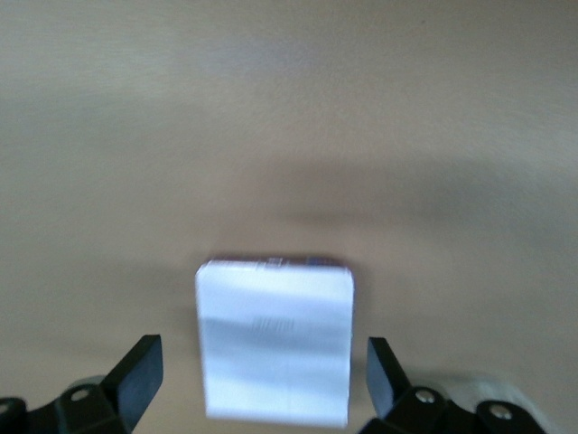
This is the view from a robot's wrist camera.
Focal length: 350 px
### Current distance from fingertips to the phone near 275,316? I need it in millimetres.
About 14mm

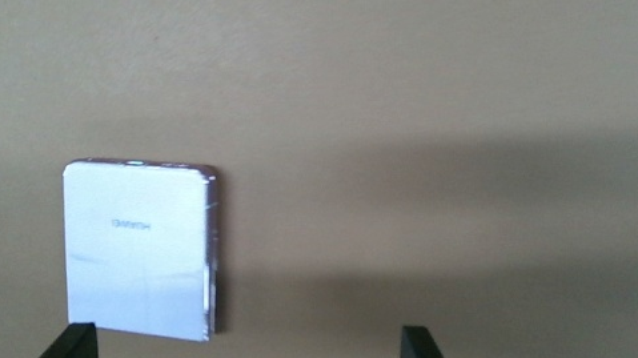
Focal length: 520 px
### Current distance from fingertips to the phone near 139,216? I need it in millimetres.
About 101mm

